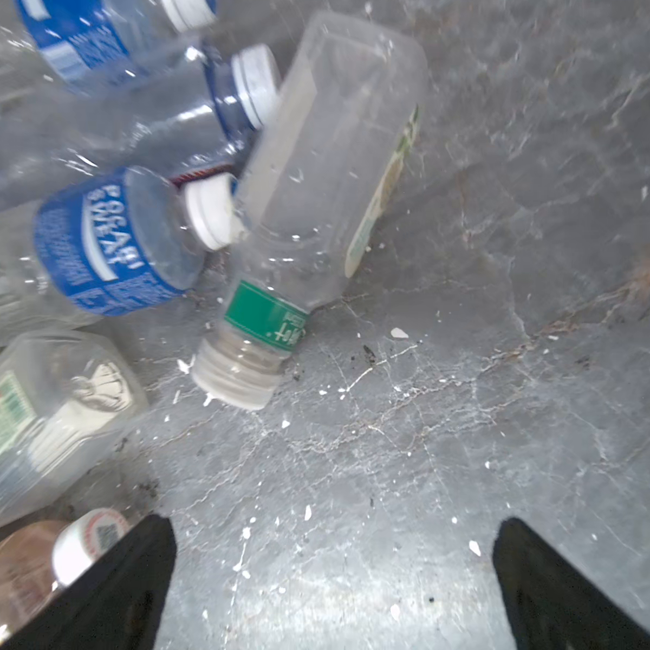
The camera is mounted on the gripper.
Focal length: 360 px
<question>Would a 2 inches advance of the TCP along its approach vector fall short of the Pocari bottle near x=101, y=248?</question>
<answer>Yes.</answer>
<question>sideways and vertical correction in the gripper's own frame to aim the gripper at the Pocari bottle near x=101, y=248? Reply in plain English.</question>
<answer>Aligning the claw with the Pocari bottle near x=101, y=248 in gripper coordinates takes 0.101 metres to the left and 0.044 metres up.</answer>
